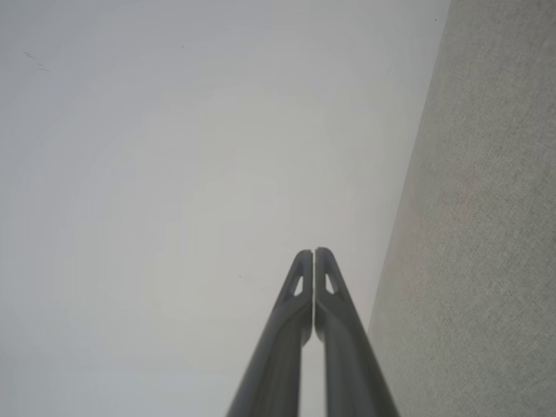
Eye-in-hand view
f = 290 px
| sensor-to-point at (x=464, y=127) distance | 0.22 m |
| the point at (x=427, y=167) depth value | 0.30 m |
| larger camera distance the point at (x=492, y=230) or the point at (x=527, y=353) | the point at (x=492, y=230) |
| estimated depth of the point at (x=497, y=111) | 0.18 m |
| more remote of the point at (x=526, y=291) and the point at (x=403, y=334) | the point at (x=403, y=334) |
